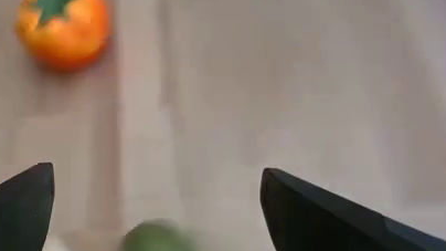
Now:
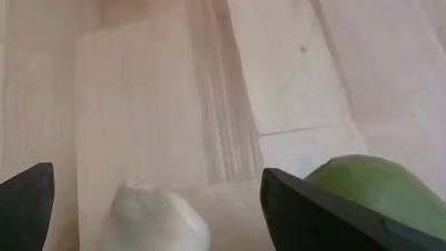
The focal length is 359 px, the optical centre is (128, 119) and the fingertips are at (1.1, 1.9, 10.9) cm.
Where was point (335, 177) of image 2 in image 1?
[133, 239]
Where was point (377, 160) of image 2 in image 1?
[163, 230]
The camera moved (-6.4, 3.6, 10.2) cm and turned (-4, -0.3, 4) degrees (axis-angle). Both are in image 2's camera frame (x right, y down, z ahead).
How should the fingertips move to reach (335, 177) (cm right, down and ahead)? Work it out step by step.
In image 1: (133, 239)
Lens distortion: small
Corrected for the turn = (133, 239) rotated by (4, 0.3, -4) degrees = (142, 211)
Shift in x = 142 − 335 = -193 px
Pixels from centre = 142 − 128 = 14 px
Depth = (focal length × move right − pixels from centre × move ahead) ÷ shift = (359 × (-6.4) − 14 × 10.2) ÷ (-193) = (-2297.6 − 142.8) ÷ (-193) = -2440.4 ÷ (-193) = 12.6 cm
Right of the camera = (x − centre x) × depth ÷ focal length = (335 − 128) × 12.6 ÷ 359 = 7.3 cm
Down from the camera = (y − centre y) × depth ÷ focal length = (177 − 119) × 12.6 ÷ 359 = 2.0 cm
From the fingertips = (right, down, depth) − fingertips = (7.3, 2.0, 12.6) − (1.1, 1.9, 10.9) = (6.2, 0.1, 1.7) cm
Between the fingers? no
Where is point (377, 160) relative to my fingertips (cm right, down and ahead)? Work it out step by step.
In image 1: (163, 230)
Lens distortion: small
Corrected for the turn = (163, 230) rotated by (4, 0.3, -4) degrees = (171, 200)
Shift in x = 171 − 377 = -206 px
Pixels from centre = 171 − 128 = 43 px
Depth = (focal length × move right − pixels from centre × move ahead) ÷ shift = (359 × (-6.4) − 43 × 10.2) ÷ (-206) = (-2297.6 − 438.6) ÷ (-206) = -2736.2 ÷ (-206) = 13.3 cm
Right of the camera = (x − centre x) × depth ÷ focal length = (377 − 128) × 13.3 ÷ 359 = 9.2 cm
Down from the camera = (y − centre y) × depth ÷ focal length = (160 − 119) × 13.3 ÷ 359 = 1.5 cm
From the fingertips = (right, down, depth) − fingertips = (9.2, 1.5, 13.3) − (1.1, 1.9, 10.9) = (8.1, -0.4, 2.4) cm
Between the fingers? no
